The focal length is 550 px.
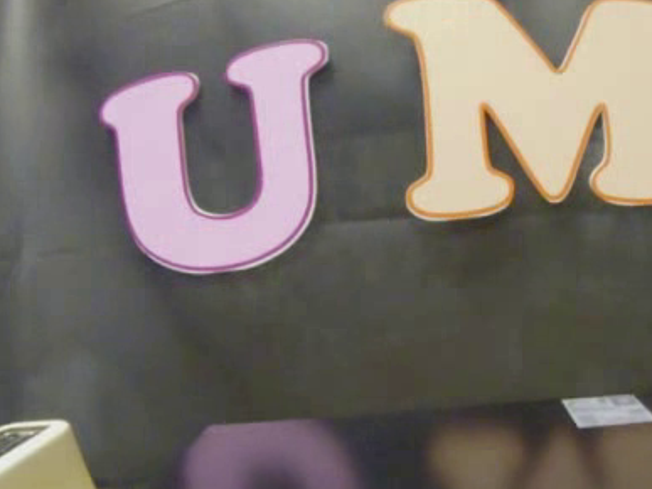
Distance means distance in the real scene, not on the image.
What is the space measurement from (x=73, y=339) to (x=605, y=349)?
69.9 cm

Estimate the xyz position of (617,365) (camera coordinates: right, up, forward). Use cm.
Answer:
(34.1, -15.2, 56.8)

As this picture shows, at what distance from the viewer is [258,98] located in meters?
0.650

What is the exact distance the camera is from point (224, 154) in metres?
0.665

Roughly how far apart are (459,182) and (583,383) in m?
0.307

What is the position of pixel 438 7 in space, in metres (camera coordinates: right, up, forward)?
(0.111, 0.334, 0.601)

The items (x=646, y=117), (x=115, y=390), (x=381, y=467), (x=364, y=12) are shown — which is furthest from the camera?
(x=115, y=390)

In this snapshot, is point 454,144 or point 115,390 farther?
point 115,390

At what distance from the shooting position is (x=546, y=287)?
584 millimetres

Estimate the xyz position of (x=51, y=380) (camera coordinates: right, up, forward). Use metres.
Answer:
(-0.414, -0.193, 0.722)

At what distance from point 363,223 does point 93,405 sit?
470 mm

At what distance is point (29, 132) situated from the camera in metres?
0.739

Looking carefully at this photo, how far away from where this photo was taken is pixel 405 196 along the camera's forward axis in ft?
2.012

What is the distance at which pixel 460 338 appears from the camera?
0.606 m

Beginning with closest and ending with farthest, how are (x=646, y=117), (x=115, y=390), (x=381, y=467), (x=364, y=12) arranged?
1. (x=381, y=467)
2. (x=646, y=117)
3. (x=364, y=12)
4. (x=115, y=390)

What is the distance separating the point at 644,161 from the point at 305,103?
39.4 centimetres

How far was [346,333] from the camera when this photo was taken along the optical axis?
635mm

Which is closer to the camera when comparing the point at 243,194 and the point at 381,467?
the point at 381,467

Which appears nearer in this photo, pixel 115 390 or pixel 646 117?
pixel 646 117

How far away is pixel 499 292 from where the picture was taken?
596 millimetres

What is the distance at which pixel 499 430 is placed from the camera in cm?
26.7

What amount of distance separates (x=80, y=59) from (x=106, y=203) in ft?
0.890

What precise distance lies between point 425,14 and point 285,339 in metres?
0.475
